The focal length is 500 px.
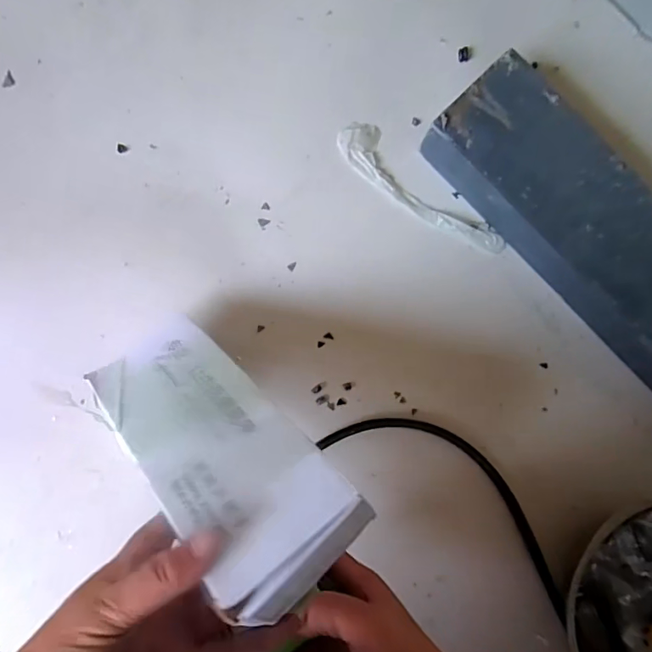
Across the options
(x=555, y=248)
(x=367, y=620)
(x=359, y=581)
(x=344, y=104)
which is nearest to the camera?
(x=367, y=620)

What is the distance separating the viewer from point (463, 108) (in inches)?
16.68

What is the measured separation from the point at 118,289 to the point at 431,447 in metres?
0.311

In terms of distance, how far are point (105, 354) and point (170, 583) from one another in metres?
0.238

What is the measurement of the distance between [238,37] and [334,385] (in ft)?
1.106

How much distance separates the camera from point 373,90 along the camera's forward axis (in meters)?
0.475

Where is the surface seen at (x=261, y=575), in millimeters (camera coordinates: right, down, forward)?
(-33, 125, 249)

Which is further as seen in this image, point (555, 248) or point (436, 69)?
point (436, 69)

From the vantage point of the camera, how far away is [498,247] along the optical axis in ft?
1.552

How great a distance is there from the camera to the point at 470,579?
0.447 meters

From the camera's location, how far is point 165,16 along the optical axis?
1.525ft

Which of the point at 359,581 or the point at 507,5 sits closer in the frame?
the point at 359,581

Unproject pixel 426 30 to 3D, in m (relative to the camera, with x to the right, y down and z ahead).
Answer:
(0.098, -0.289, 0.485)

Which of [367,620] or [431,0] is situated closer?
[367,620]

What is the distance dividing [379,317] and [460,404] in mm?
111

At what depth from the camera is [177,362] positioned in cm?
36.3

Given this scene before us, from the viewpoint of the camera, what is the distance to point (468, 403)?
460 millimetres

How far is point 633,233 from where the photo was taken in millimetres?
423

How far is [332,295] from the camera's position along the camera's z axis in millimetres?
455

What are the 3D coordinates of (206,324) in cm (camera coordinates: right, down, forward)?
(-10.4, -0.1, 43.3)

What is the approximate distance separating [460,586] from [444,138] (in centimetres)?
39.5

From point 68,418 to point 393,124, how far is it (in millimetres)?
397

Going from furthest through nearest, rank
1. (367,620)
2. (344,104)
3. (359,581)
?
(344,104)
(359,581)
(367,620)
